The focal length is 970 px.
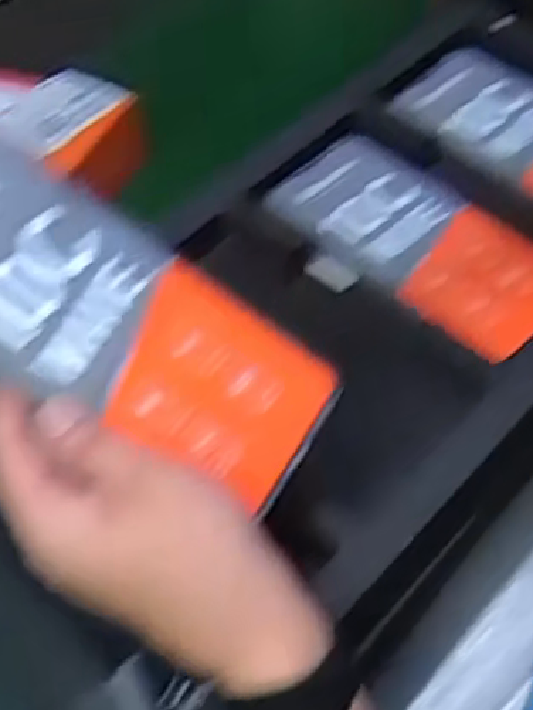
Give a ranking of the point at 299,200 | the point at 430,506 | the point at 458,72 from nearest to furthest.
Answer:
the point at 430,506 → the point at 299,200 → the point at 458,72

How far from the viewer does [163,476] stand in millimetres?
343

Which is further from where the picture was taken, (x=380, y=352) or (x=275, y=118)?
(x=275, y=118)

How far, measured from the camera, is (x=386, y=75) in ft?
1.95

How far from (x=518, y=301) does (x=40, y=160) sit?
36.0 cm

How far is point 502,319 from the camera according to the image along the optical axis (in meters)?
0.50

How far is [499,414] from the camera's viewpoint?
1.453 feet

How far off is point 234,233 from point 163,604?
0.26 metres

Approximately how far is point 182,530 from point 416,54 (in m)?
0.38

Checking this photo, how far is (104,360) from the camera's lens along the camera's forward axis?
36.9cm

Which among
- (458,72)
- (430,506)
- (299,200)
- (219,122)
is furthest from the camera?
(219,122)

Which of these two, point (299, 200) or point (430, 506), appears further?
point (299, 200)

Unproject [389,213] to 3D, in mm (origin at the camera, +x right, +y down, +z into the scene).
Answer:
(67, -77, 540)

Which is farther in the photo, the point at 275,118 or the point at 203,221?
the point at 275,118

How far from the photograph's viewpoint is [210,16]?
0.97 metres

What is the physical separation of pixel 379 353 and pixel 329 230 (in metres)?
0.08

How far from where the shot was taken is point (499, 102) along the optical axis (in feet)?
1.94

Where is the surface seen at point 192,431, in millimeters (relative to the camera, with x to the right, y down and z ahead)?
(-29, 30, 372)

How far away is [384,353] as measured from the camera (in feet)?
1.61

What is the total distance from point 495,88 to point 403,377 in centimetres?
21.4

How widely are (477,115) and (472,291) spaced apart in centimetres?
13.1

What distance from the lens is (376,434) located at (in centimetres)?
46.0

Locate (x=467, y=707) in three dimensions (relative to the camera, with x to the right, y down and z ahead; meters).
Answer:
(0.105, 0.184, 0.491)
